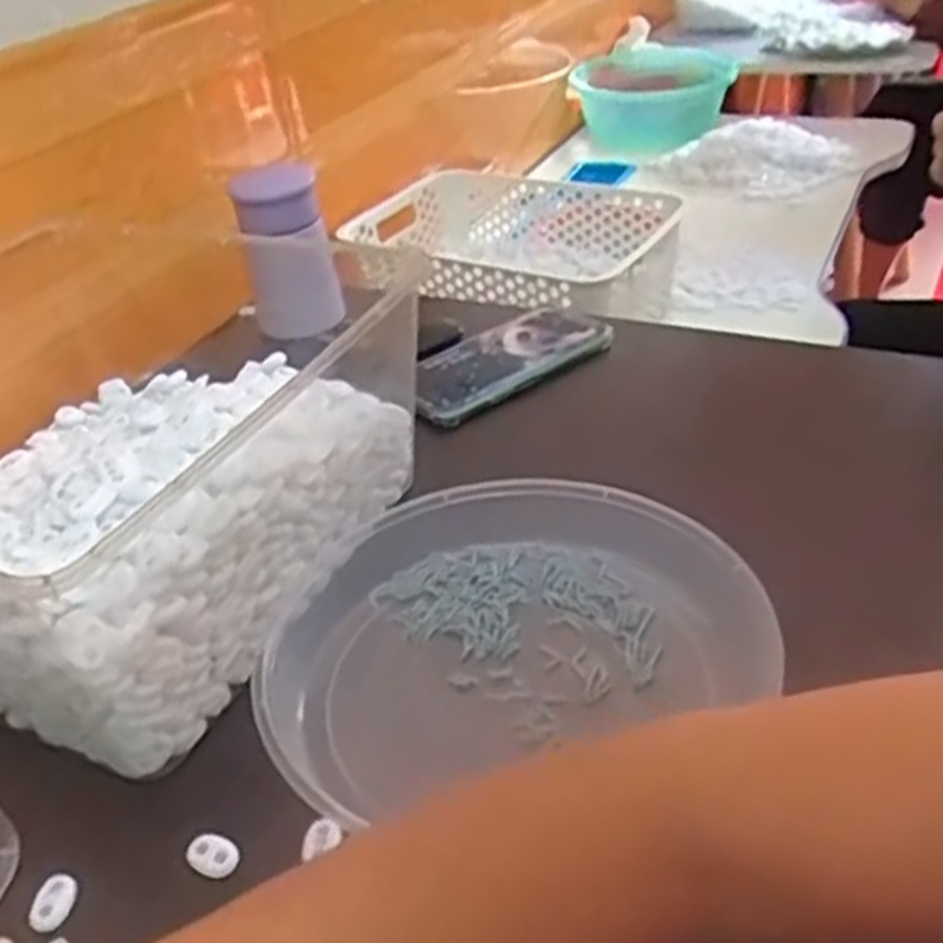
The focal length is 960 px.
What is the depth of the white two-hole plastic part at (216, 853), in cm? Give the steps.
Opposite edges: (185, 856), (240, 856)
True size parallel to the image plane ~ 2.3 cm
Apparent size = 240 - 185 = 55 px
Depth = focal length * true size / apparent size = 960 * 2.3 / 55 = 40.1 cm
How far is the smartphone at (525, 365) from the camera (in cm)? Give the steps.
Opposite edges: (420, 417), (605, 322)
True size parallel to the image plane ~ 15.4 cm
Apparent size = sqrt((605 - 420)**2 + (417 - 322)**2) = 208 px
Depth = focal length * true size / apparent size = 960 * 15.4 / 208 = 71.1 cm
